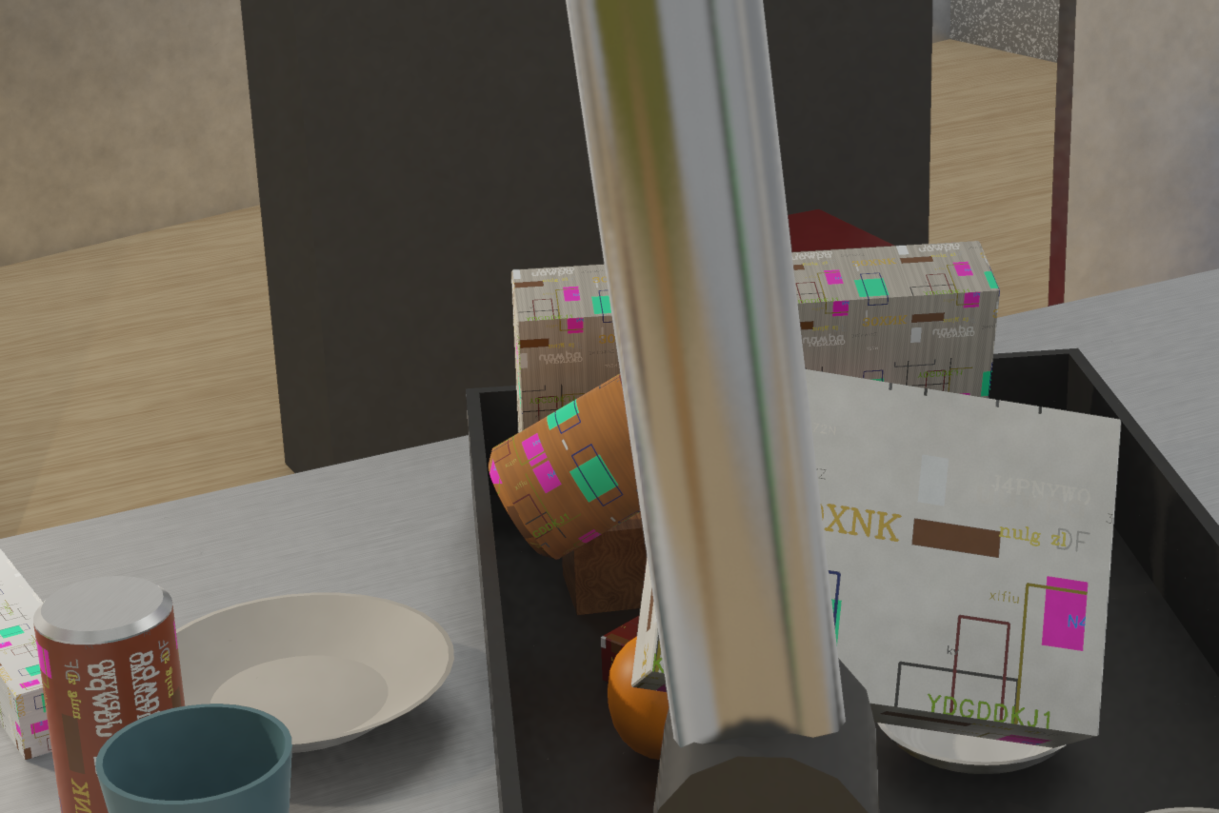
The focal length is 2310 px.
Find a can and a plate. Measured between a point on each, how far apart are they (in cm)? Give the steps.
Can: pixel (103, 673), depth ≈ 108.6 cm
Plate: pixel (316, 662), depth ≈ 129.3 cm
Gap across the image ≈ 7.6 cm
Depth gap = 129.3 − 108.6 = 20.7 cm
Straight-line distance = √(gap across the image² + depth gap²) = √(7.6² + 20.7²) = 22.1 cm
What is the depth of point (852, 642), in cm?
107.7
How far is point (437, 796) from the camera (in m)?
1.165
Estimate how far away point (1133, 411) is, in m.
1.596
